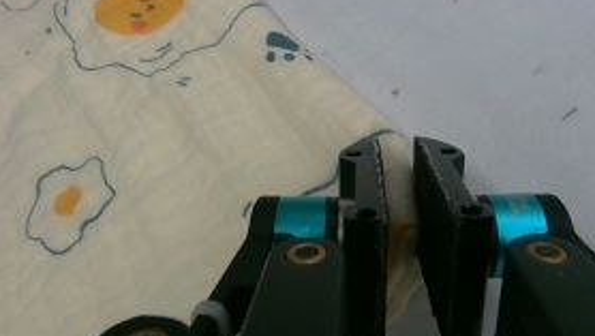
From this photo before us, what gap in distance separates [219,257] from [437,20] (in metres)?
0.09

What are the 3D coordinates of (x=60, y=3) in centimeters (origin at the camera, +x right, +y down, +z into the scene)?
(-9.5, -6.7, 19.9)

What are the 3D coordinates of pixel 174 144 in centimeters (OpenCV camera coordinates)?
(-3.6, -0.7, 14.3)

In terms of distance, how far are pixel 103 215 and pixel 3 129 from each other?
6.4cm

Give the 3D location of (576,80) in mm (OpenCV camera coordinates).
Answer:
(69, -22, 108)

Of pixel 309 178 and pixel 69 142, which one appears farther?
pixel 69 142

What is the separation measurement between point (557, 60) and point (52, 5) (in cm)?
19.2

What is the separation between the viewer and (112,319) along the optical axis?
12.3 cm

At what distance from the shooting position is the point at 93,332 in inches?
4.87

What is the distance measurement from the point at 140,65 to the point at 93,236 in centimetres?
6.1

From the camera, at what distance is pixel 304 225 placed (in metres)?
0.08

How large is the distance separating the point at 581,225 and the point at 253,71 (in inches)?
3.93

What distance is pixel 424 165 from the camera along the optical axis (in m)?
0.09

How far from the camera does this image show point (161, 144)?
0.476ft

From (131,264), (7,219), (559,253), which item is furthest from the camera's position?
(7,219)

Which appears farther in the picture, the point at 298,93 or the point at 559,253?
the point at 298,93

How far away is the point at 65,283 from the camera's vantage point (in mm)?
134

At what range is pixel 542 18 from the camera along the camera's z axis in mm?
119

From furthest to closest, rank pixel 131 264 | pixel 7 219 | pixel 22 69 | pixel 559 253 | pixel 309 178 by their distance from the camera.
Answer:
pixel 22 69 > pixel 7 219 > pixel 131 264 > pixel 309 178 > pixel 559 253

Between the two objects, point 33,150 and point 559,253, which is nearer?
point 559,253

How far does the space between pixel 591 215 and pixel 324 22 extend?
93mm

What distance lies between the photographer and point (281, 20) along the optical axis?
152 mm

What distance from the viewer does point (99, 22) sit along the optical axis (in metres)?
0.18
